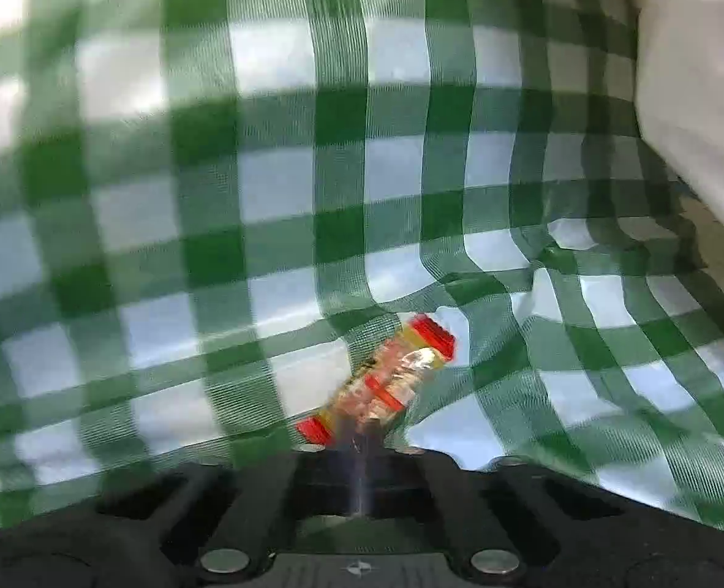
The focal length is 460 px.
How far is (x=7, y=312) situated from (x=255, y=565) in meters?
0.15

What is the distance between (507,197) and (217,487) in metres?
0.20

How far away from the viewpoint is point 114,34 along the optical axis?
12.8 centimetres

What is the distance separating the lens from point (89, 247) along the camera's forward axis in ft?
0.48

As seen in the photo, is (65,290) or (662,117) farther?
(662,117)

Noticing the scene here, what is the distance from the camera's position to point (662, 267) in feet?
0.78

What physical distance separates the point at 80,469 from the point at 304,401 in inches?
3.86

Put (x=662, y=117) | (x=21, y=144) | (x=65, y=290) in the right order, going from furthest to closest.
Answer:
(x=662, y=117) > (x=65, y=290) > (x=21, y=144)

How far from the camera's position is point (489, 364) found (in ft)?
0.62

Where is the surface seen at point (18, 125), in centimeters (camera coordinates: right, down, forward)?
(-12.2, -6.2, 12.1)

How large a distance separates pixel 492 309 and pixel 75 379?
0.19m

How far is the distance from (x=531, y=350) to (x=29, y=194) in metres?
0.21

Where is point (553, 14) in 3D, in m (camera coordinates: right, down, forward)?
(0.102, -0.152, 0.198)

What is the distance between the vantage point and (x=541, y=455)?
158 millimetres

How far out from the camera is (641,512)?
6.0 cm

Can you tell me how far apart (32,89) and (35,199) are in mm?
41

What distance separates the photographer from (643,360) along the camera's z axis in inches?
7.38

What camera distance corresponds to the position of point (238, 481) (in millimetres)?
79

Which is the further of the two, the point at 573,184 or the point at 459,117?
the point at 573,184

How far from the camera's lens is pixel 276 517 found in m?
0.07

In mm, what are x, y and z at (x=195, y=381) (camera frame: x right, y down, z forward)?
(-68, 35, 175)

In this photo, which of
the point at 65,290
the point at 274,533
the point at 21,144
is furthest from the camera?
the point at 65,290

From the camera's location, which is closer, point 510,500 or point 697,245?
point 510,500
